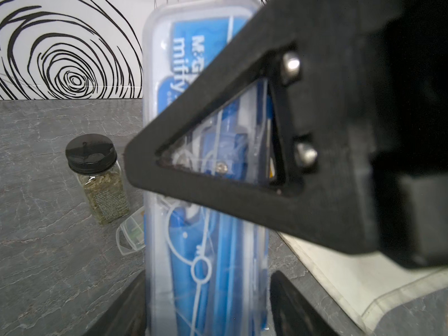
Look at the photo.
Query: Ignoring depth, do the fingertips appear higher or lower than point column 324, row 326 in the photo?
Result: higher
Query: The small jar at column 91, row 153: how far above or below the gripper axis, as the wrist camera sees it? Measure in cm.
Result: up by 2.0
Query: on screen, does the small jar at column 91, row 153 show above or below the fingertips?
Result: above
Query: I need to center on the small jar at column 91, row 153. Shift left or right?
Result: left
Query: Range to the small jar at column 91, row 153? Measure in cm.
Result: 18.0
